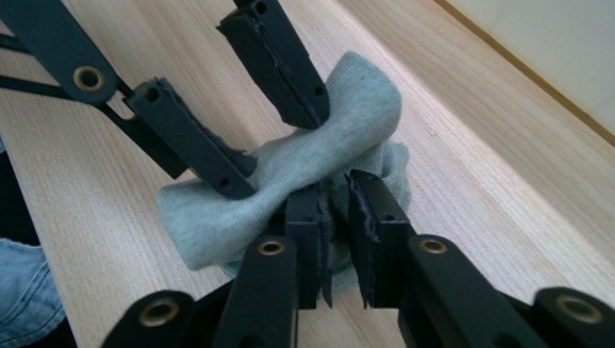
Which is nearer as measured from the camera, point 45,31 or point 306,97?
point 45,31

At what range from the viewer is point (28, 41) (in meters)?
0.061

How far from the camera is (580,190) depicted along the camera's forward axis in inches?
5.07

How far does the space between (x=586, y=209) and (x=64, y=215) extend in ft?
0.700

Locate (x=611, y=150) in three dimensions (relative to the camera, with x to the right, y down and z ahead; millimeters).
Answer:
(131, -10, 135)

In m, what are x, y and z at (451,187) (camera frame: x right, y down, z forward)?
(0.060, 0.006, 0.131)

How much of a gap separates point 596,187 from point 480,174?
0.154 ft

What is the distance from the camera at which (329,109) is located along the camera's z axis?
8.7 centimetres

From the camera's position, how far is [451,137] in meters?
0.139

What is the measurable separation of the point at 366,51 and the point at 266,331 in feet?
0.480

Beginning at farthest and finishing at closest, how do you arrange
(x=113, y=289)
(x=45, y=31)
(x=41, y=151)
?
(x=41, y=151) > (x=113, y=289) > (x=45, y=31)

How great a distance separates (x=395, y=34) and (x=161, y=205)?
0.142 m

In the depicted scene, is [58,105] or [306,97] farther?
[58,105]

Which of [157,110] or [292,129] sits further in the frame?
[292,129]

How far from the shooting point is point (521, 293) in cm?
11.5

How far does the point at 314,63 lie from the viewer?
0.514ft

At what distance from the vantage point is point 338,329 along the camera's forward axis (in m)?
0.111

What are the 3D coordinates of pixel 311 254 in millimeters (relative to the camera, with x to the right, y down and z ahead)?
(1, 16, 64)

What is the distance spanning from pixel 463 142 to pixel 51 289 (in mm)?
284

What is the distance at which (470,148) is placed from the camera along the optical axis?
0.137 meters

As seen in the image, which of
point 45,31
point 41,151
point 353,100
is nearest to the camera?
point 45,31

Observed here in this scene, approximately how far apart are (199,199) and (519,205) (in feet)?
0.405

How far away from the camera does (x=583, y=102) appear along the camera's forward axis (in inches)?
5.31
